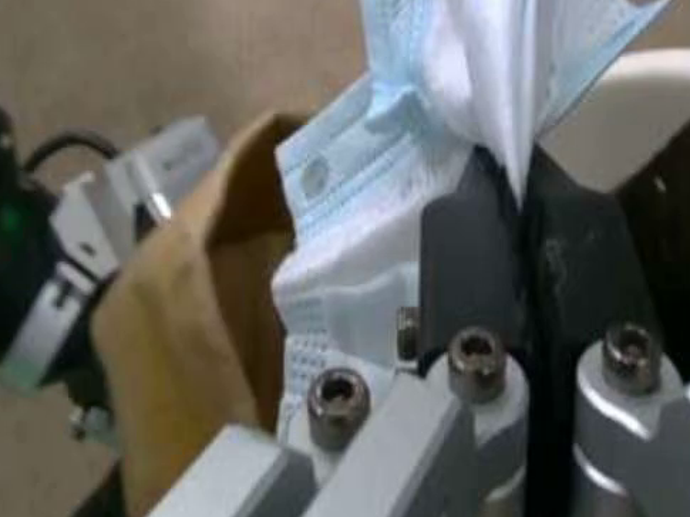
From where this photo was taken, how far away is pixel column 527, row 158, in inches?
5

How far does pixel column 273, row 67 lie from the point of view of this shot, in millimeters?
1020

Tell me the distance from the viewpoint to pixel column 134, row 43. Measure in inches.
42

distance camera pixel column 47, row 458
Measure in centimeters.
69

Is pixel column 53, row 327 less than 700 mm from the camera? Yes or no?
yes

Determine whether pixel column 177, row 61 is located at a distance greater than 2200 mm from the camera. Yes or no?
no

